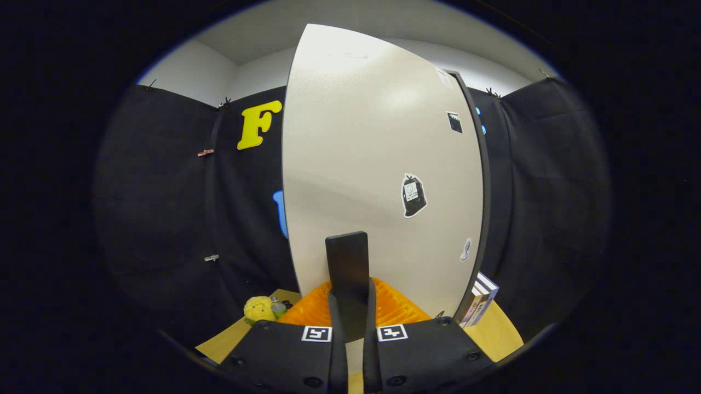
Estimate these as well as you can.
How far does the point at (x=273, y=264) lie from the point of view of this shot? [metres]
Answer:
0.784 metres
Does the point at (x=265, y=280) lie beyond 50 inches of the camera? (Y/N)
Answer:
N
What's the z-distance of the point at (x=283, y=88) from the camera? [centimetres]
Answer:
70.7 centimetres
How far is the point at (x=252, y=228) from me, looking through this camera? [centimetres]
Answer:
76.9 centimetres
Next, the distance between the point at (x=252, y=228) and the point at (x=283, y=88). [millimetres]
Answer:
849 millimetres
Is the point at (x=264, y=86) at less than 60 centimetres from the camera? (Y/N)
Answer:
N
